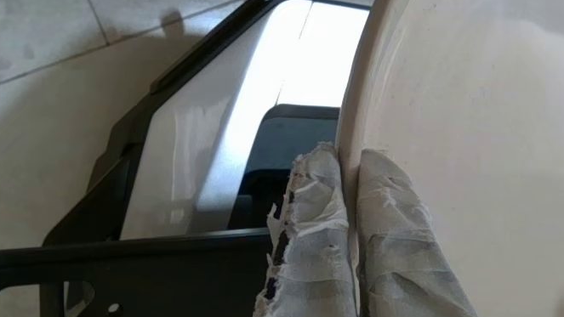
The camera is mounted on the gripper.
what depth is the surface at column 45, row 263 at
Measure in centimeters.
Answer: 20.9 cm or so.
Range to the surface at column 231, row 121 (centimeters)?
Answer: Its depth is about 45.7 cm.
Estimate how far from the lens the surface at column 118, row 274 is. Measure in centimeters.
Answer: Somewhere near 21.8 cm.
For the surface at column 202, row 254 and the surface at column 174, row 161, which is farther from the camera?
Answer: The surface at column 174, row 161 is further.
